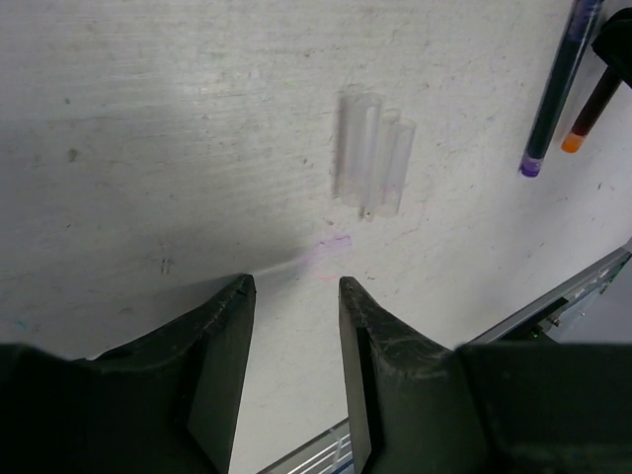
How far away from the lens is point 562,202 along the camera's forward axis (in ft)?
1.013

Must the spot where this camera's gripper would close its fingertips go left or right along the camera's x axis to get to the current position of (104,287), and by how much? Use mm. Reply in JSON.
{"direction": "left", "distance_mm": 56}

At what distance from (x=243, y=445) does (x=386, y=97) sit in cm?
20.7

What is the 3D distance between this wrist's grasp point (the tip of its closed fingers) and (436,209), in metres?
0.096

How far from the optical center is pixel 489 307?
35.4cm

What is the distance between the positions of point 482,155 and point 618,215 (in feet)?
1.188

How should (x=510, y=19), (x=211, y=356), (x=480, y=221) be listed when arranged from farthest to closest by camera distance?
(x=480, y=221) > (x=510, y=19) > (x=211, y=356)

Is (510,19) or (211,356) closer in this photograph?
(211,356)

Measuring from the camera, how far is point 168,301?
13.4 centimetres

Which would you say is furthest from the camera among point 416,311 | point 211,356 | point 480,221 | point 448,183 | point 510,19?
point 416,311

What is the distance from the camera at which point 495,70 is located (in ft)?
0.540

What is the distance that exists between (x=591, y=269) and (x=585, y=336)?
24.0 cm

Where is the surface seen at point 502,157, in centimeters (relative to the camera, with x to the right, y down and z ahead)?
(10.6, -4.6, 21.1)

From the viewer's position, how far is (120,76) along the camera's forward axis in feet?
0.289

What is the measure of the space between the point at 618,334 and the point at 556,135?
61.9cm

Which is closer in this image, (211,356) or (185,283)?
(211,356)

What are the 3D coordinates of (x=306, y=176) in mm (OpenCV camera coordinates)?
(-1, -23, 137)

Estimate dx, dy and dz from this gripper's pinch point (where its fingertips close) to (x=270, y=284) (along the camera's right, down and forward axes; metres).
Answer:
(-0.010, 0.001, 0.010)

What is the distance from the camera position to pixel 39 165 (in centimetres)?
8.9

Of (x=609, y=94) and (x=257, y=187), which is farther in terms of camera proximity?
(x=609, y=94)

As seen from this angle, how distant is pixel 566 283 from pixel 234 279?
51.3cm

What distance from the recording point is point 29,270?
101mm

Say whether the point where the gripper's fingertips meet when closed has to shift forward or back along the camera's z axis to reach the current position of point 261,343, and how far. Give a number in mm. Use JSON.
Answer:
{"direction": "forward", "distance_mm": 30}

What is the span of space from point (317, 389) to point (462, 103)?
0.182 metres

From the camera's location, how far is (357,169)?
15.0cm

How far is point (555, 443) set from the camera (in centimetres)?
2.9

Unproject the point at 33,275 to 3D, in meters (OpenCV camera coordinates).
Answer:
(-0.073, 0.009, 0.102)
